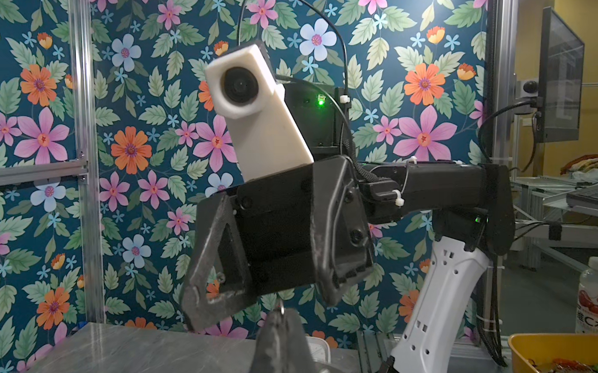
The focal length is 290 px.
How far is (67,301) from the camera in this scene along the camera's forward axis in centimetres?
73.2

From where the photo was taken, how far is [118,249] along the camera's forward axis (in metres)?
0.797

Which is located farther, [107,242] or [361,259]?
[107,242]

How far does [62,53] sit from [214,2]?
1.321 feet

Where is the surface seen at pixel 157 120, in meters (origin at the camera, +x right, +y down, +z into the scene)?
(-0.374, -0.164, 0.732)

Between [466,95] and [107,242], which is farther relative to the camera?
[107,242]

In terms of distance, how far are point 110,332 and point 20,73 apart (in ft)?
1.990

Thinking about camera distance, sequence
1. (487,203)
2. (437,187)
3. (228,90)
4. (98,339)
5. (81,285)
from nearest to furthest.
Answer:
1. (228,90)
2. (437,187)
3. (487,203)
4. (98,339)
5. (81,285)

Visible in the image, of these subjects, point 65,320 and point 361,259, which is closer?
point 361,259

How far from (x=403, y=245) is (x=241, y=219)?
1.986ft

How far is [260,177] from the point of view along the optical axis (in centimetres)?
19.4

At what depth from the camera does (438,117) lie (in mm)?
669

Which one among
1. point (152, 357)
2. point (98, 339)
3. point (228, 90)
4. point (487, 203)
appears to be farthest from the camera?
point (98, 339)

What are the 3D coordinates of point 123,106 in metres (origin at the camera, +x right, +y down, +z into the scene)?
(-0.471, -0.203, 0.735)

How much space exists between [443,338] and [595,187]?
0.435 metres

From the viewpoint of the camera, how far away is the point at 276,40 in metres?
0.673

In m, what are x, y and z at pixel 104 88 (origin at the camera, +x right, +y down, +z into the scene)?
(-0.523, -0.250, 0.733)

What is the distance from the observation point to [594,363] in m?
0.640

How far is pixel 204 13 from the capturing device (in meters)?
0.679

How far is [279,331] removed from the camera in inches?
3.31

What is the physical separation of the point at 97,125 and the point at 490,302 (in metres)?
1.047

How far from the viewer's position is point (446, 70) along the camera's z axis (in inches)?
25.66

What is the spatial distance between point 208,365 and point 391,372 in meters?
0.400
